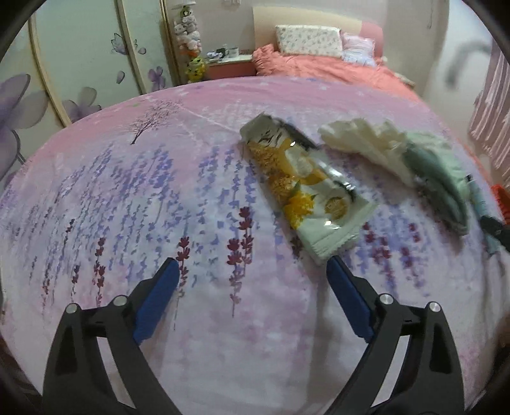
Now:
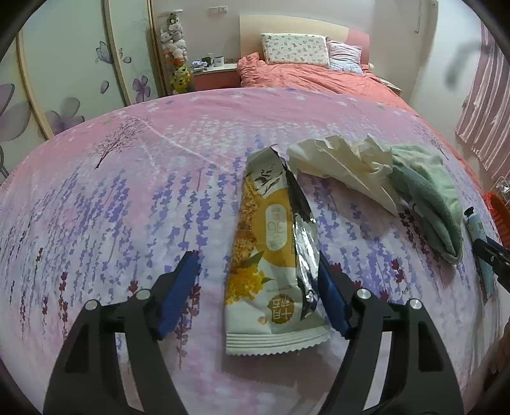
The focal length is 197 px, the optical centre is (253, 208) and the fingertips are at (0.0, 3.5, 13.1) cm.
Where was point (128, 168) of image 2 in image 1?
[168, 142]
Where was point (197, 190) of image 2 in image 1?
[241, 159]
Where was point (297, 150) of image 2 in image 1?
[328, 129]
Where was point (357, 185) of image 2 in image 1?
[379, 160]
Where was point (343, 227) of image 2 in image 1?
[369, 193]
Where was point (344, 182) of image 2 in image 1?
[367, 157]
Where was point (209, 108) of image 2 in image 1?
[240, 93]
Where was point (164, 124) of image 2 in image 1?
[199, 106]
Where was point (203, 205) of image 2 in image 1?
[248, 171]
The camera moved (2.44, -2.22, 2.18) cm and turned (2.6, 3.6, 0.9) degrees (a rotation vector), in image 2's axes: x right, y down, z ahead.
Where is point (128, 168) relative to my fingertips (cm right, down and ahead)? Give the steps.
Same point in image 1: (168, 142)
Lens distortion: too large to triangulate
Depth ≈ 18.2 cm
Right of the camera ≈ -13.9 cm
Down from the camera ≈ -4.4 cm
From the fingertips = (right, down, depth) - fingertips = (-13.9, -4.4, 18.2) - (0.0, 3.5, 13.1) = (-13.9, -7.9, 5.1) cm
Would closing now pinch that exact spot? no
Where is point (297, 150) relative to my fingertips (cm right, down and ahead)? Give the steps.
Same point in image 1: (328, 129)
Lens distortion: too large to triangulate
Depth ≈ 16.1 cm
Right of the camera ≈ 3.7 cm
Down from the camera ≈ -5.0 cm
From the fingertips = (right, down, depth) - fingertips = (3.7, -5.0, 16.1) - (0.0, 3.5, 13.1) = (3.7, -8.5, 3.0) cm
Would closing now pinch that exact spot? no
